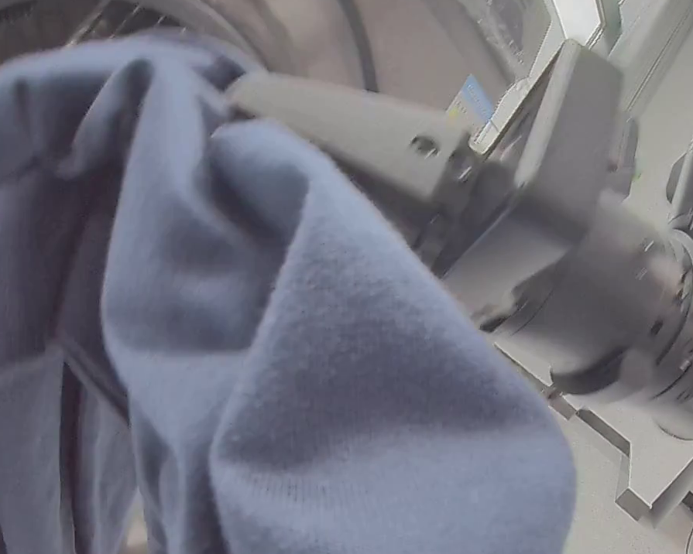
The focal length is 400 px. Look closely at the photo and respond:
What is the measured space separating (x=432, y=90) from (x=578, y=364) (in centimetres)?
29.1

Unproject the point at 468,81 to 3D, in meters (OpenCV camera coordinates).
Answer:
(0.105, -0.182, 0.341)

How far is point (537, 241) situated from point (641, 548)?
1.749 meters

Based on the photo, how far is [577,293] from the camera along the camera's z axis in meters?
0.089

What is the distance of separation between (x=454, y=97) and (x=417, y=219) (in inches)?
11.82

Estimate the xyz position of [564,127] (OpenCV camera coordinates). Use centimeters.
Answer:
(3.8, -2.8, 6.4)

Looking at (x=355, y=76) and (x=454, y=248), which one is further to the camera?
(x=355, y=76)

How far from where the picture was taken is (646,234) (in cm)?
8.8

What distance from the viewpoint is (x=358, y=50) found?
0.273 metres

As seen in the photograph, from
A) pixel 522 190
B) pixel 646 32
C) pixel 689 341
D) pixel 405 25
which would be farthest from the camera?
pixel 646 32

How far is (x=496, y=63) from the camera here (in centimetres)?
34.4

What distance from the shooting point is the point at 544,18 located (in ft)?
1.140

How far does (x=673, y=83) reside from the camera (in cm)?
191.0

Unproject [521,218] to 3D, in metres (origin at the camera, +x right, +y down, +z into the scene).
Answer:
(0.030, -0.011, 0.065)

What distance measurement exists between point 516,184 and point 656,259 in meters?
0.056

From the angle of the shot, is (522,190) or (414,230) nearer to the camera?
(522,190)

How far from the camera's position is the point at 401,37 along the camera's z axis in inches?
11.01

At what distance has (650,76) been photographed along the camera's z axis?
178.9 cm

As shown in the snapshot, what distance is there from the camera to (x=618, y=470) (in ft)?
5.496

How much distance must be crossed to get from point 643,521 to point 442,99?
75.88 inches

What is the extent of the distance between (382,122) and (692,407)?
4.95 inches

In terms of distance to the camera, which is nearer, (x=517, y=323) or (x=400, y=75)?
(x=517, y=323)

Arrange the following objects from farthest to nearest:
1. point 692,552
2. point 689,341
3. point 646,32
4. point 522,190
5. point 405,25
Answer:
point 646,32
point 692,552
point 405,25
point 689,341
point 522,190
